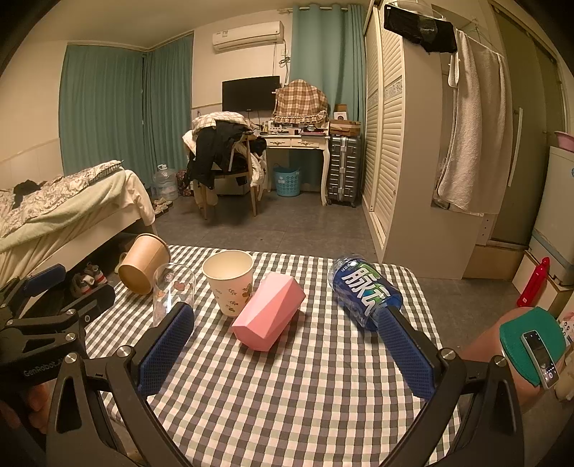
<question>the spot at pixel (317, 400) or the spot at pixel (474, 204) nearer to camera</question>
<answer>The spot at pixel (317, 400)</answer>
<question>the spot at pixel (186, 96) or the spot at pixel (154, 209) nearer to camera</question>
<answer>The spot at pixel (154, 209)</answer>
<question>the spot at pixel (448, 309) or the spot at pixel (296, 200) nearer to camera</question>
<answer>The spot at pixel (448, 309)</answer>
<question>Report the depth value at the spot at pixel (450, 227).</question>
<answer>~97.2cm</answer>
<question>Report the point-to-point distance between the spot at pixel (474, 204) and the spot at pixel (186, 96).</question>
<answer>~345.7cm</answer>
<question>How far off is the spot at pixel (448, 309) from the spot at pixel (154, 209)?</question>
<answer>~265.7cm</answer>
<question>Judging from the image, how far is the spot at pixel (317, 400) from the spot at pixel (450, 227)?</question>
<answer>~119.4cm</answer>
